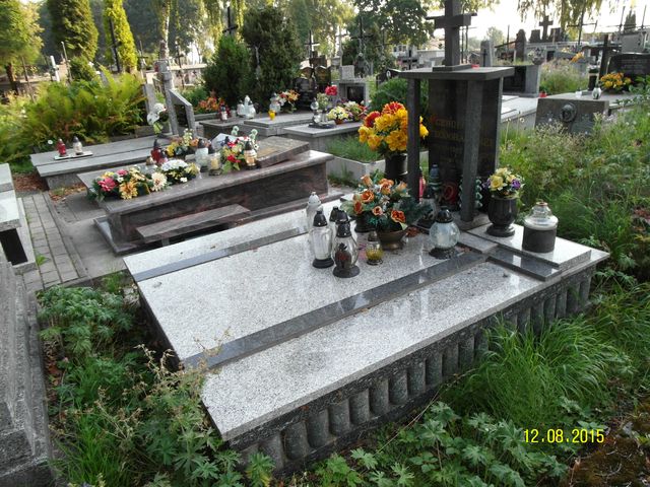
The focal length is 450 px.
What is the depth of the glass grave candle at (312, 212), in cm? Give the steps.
Opposite edges: (316, 193), (307, 231)
Real size ≈ 23.5 cm
Size in the image = √((316 − 307)² + (231 − 193)²) = 39 px
Depth = focal length × real size ÷ size in the image = 450 × 23.5 ÷ 39 = 271.2 cm
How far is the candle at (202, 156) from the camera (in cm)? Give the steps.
Opposite edges: (202, 138), (200, 170)
Real size ≈ 32.4 cm
Size in the image = √((202 − 200)² + (170 − 138)²) = 32 px
Depth = focal length × real size ÷ size in the image = 450 × 32.4 ÷ 32 = 455.6 cm
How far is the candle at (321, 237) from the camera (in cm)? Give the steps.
Opposite edges: (320, 207), (323, 268)
Real size ≈ 34.3 cm
Size in the image = √((323 − 320)² + (268 − 207)²) = 61 px
Depth = focal length × real size ÷ size in the image = 450 × 34.3 ÷ 61 = 253.0 cm
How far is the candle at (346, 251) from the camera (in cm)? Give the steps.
Opposite edges: (346, 216), (346, 278)
Real size ≈ 30.8 cm
Size in the image = 278 − 216 = 62 px
Depth = focal length × real size ÷ size in the image = 450 × 30.8 ÷ 62 = 223.5 cm
